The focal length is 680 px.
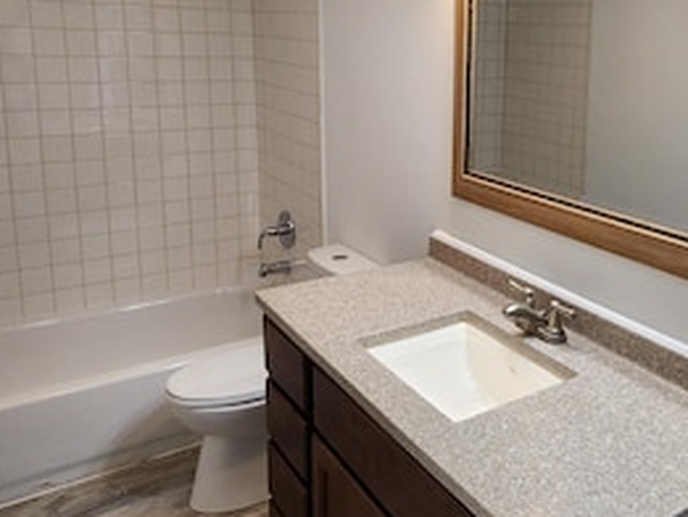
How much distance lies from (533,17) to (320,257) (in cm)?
128

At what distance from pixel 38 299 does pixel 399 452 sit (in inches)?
96.3

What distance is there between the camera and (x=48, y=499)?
108 inches

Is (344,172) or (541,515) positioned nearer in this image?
(541,515)

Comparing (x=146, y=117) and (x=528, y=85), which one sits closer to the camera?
(x=528, y=85)

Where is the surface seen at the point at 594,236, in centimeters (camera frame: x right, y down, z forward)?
(57, -5, 144)

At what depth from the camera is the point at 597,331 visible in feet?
4.85

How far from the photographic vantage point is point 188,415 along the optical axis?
2.38 m

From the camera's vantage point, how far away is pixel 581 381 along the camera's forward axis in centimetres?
135

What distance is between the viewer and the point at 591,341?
1.50 m

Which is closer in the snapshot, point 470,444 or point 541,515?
point 541,515

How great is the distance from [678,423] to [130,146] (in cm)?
273

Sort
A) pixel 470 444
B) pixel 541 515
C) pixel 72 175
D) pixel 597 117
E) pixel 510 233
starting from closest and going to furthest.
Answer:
pixel 541 515, pixel 470 444, pixel 597 117, pixel 510 233, pixel 72 175

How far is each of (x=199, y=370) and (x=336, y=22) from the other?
1.29 metres

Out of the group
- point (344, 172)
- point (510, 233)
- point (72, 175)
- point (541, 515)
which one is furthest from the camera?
point (72, 175)

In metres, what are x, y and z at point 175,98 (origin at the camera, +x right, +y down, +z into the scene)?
(-0.71, -0.74, 3.30)

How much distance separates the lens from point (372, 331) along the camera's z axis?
5.46 ft

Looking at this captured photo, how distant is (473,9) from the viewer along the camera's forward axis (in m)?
1.74

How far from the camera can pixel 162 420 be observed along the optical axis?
2.88 meters

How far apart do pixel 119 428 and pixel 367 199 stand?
120cm

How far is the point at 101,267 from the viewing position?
3.42 meters

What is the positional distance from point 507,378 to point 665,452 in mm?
507

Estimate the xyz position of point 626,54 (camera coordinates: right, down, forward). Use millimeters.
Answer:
(606, -440, 1326)
